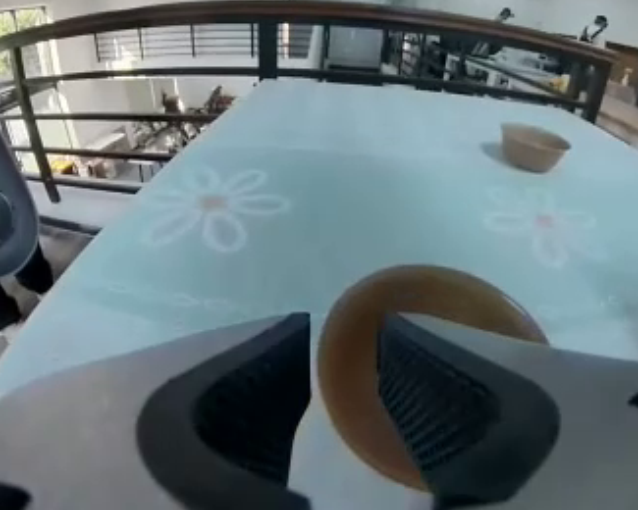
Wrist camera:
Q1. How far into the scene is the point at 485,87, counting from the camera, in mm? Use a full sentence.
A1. Looking through the camera, the point at 485,87 is about 820 millimetres away.

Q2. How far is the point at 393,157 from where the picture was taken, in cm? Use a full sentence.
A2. From the lens, the point at 393,157 is about 38.8 centimetres away.

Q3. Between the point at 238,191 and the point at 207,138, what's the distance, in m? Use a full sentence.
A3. The point at 238,191 and the point at 207,138 are 0.167 metres apart.

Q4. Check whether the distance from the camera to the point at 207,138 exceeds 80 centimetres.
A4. no

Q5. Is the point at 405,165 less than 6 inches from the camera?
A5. no

